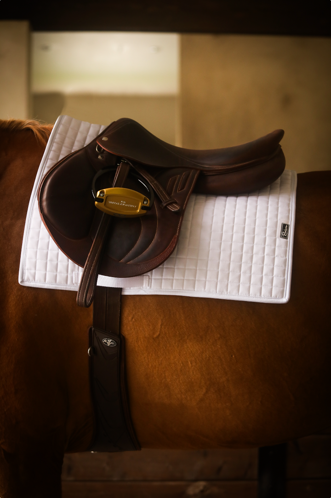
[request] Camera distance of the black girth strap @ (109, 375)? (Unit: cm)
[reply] I'd estimate 93.5 centimetres.
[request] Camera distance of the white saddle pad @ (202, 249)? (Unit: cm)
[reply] I'd estimate 92.5 centimetres.
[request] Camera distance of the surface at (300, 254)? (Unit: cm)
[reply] I'd estimate 94.4 centimetres.
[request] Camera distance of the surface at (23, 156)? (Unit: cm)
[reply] I'd estimate 100.7 centimetres.
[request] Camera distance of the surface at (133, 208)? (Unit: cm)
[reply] I'd estimate 86.3 centimetres.
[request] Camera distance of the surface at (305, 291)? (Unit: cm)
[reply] I'd estimate 92.8 centimetres.
